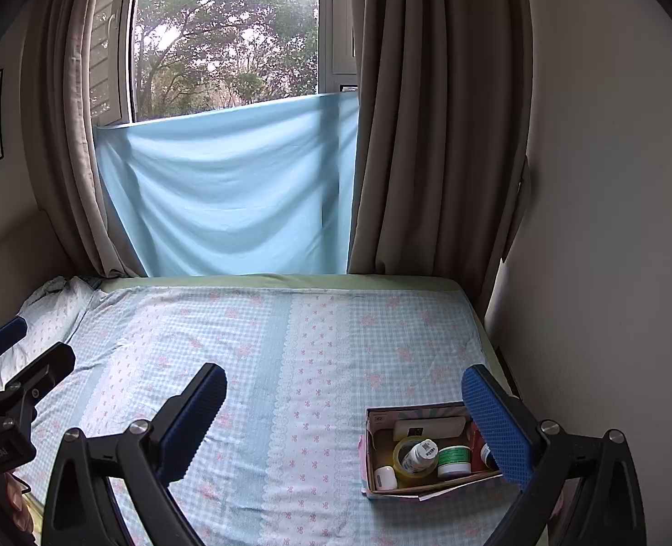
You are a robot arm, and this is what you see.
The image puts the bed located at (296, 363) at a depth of 687 millimetres.
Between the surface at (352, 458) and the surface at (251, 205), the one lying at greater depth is the surface at (251, 205).
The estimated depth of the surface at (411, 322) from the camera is 789 millimetres.
